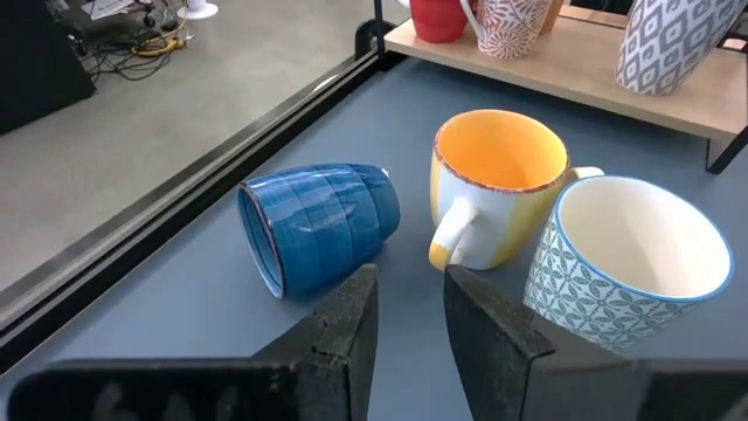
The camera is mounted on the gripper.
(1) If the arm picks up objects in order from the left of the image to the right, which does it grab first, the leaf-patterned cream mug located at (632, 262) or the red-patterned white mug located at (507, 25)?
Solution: the red-patterned white mug
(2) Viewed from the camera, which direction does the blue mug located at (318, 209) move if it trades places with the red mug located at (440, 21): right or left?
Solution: right
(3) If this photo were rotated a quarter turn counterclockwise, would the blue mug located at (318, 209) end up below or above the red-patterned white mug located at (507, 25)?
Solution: below
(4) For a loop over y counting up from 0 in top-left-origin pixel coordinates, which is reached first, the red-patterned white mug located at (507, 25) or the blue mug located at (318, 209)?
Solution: the red-patterned white mug
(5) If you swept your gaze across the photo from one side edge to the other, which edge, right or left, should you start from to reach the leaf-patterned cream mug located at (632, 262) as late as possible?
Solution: left
